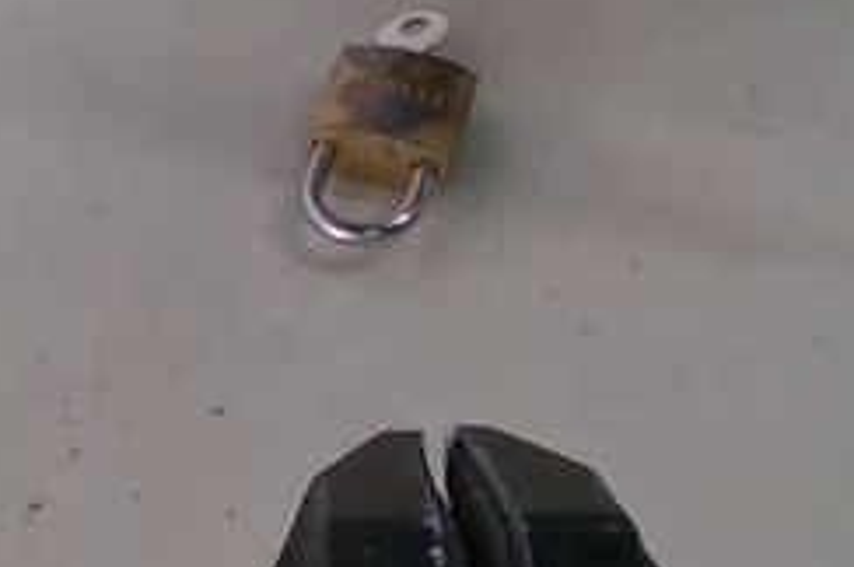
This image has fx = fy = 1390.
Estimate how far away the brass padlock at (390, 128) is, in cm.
21.5
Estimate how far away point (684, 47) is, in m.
0.240
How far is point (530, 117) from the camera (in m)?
0.227
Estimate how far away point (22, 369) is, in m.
0.191
